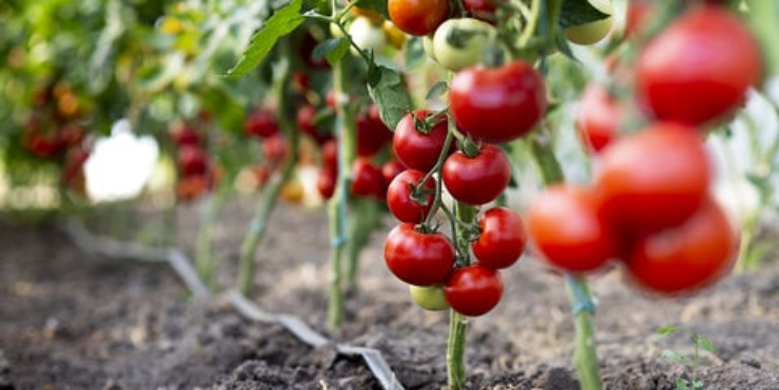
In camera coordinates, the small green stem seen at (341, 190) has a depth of 1372 mm.
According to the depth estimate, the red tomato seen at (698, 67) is 711 mm from the camera.
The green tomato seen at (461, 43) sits 888 mm from the camera.
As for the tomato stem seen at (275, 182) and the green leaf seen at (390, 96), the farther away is the tomato stem.
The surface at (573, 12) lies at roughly 926 mm from the camera.
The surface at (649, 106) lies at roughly 736 mm from the camera.
